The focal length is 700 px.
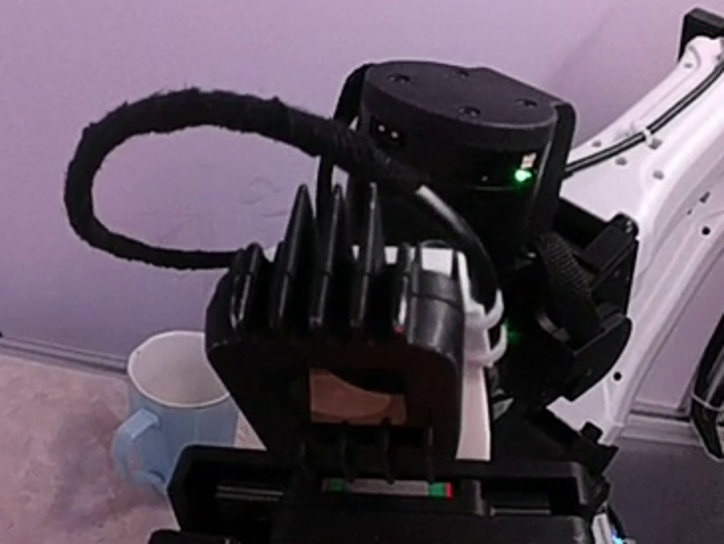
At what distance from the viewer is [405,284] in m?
0.092

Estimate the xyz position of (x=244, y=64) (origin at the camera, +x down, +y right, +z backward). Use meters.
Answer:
(-0.170, -0.097, -0.554)

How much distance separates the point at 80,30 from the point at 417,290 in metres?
0.552

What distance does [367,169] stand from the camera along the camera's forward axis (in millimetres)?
114

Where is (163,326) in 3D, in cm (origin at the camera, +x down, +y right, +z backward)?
(5.2, -19.9, -68.2)

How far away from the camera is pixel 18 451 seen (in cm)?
51.4

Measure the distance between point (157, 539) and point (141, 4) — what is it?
0.499 meters

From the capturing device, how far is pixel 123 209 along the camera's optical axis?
0.624m

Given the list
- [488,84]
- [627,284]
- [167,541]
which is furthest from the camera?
[627,284]

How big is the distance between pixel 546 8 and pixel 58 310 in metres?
0.544

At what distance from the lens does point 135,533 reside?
0.475 m

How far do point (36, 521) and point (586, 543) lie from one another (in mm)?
457

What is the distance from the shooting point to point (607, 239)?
0.858 ft

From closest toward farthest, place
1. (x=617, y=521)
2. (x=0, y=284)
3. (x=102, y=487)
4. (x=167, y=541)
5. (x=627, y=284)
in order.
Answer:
(x=167, y=541), (x=627, y=284), (x=102, y=487), (x=617, y=521), (x=0, y=284)

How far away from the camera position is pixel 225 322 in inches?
3.64

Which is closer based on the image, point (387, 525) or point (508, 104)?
point (387, 525)

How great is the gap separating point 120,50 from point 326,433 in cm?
52.3

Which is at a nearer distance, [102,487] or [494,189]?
[494,189]

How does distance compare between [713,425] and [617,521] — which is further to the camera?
[713,425]

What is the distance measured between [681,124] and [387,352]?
277 millimetres

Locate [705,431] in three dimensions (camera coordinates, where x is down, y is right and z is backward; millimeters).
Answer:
(169, 366, -675)

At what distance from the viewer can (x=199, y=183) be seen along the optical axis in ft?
2.001

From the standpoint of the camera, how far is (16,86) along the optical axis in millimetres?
566
